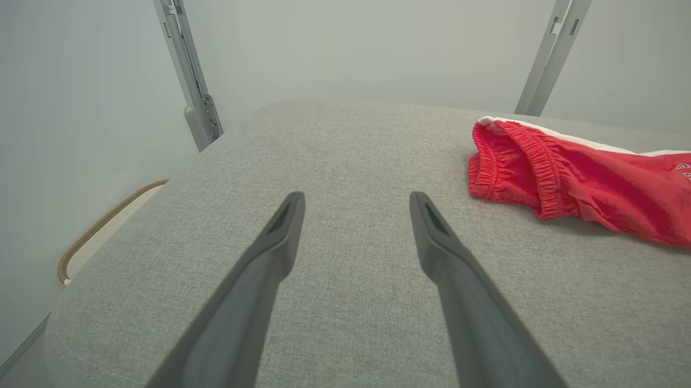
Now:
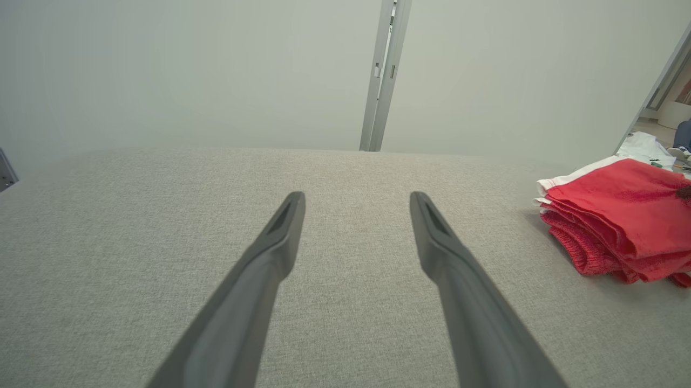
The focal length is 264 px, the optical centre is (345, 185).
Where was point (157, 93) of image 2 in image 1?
[327, 53]
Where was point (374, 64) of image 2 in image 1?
[553, 18]
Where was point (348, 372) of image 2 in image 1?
[568, 312]
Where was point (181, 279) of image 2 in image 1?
[398, 202]
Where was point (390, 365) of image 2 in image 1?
[612, 319]
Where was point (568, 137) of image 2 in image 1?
out of view
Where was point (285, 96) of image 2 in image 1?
[444, 55]
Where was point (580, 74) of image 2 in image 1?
out of view
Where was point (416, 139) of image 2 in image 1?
[591, 110]
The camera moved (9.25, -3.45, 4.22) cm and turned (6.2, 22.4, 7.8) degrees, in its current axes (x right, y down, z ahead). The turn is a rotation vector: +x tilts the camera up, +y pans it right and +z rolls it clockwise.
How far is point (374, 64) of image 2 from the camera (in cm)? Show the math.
Same point in image 1: (553, 18)
Lens distortion: too large to triangulate
Depth ~ 72.1 cm
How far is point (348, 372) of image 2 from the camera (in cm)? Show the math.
Same point in image 1: (568, 312)
Lens distortion: too large to triangulate
Depth ~ 18.4 cm
